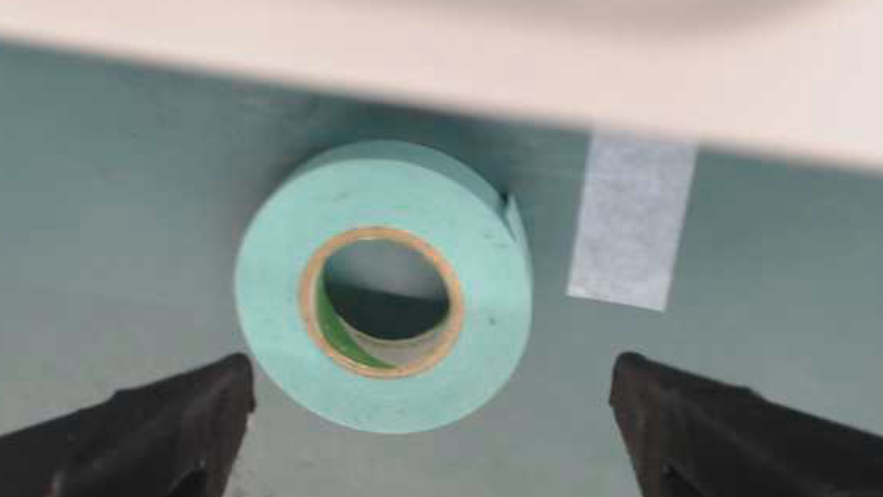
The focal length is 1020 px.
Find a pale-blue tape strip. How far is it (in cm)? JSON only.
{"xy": [631, 218], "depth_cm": 17.9}
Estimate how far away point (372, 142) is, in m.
0.18
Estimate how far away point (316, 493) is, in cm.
21.5
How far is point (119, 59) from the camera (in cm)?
17.9
